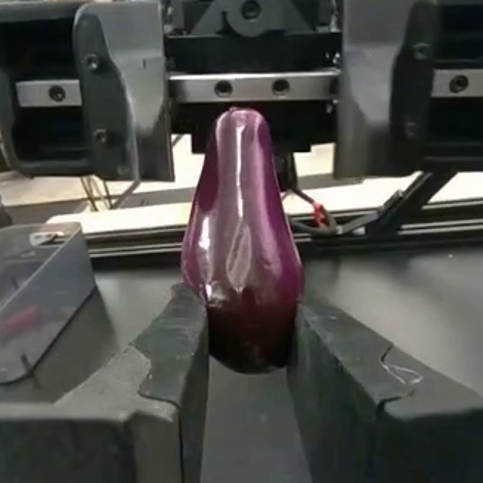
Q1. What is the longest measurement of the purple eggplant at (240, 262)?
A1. 5.4 cm

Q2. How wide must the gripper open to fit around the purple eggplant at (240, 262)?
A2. 2.4 cm

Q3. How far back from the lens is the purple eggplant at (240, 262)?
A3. 9.3 cm

